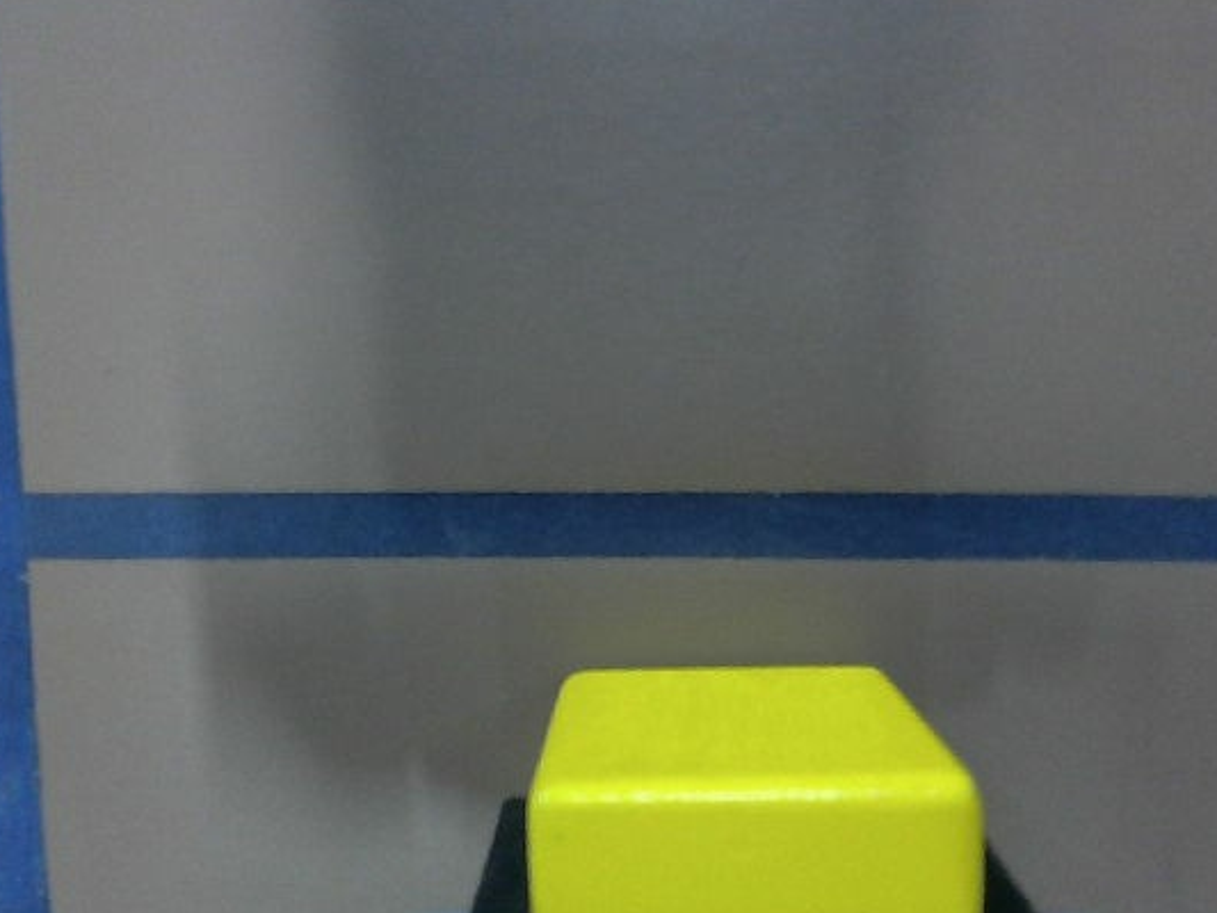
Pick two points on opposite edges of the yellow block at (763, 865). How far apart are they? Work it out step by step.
True size ≈ 5.0 cm
Edges: (530, 865), (982, 865)
Size in pixels = 982 - 530 = 452 px
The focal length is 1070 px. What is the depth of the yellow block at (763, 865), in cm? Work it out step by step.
Distance from the camera = focal length · true size / size in pixels = 1070 · 5.0 / 452 = 11.8 cm
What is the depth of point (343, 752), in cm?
16.9
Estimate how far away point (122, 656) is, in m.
0.166
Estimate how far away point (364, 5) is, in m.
0.154
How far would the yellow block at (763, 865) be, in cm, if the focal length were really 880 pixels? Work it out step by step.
Distance from the camera = focal length · true size / size in pixels = 880 · 5.0 / 452 = 9.7 cm
